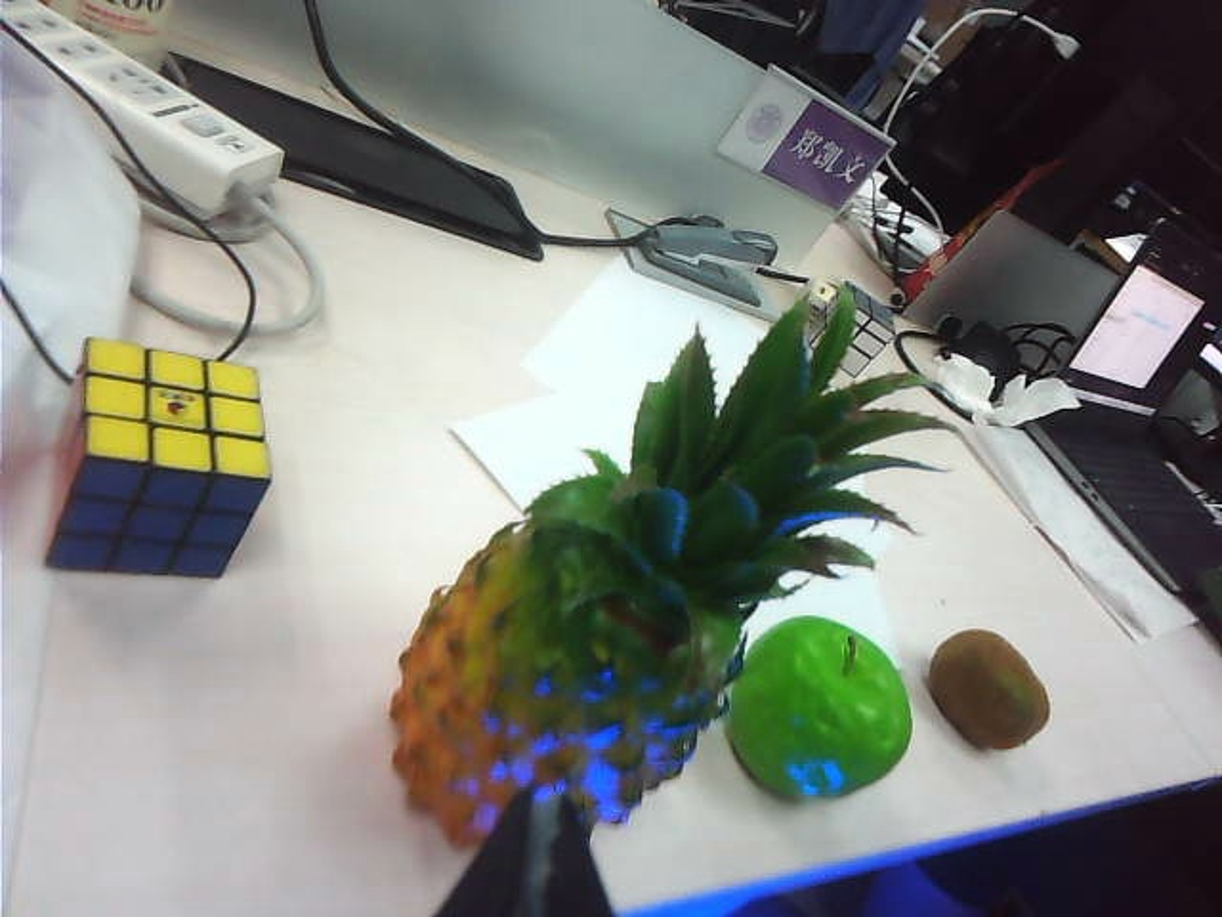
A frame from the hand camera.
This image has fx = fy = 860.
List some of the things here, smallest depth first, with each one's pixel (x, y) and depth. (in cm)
pineapple: [585, 652]; 25.0 cm
rubik's cube: [167, 459]; 28.1 cm
green apple: [818, 709]; 37.1 cm
white power strip: [199, 153]; 43.5 cm
brown kiwi: [980, 682]; 50.8 cm
black flat tray: [340, 155]; 59.3 cm
white paper sheet: [625, 333]; 65.0 cm
gray stapler: [705, 256]; 78.0 cm
rubik's cube: [875, 329]; 82.1 cm
white paper sheet: [1121, 585]; 84.2 cm
crumpled white tissue: [969, 384]; 97.0 cm
black laptop: [1156, 325]; 107.2 cm

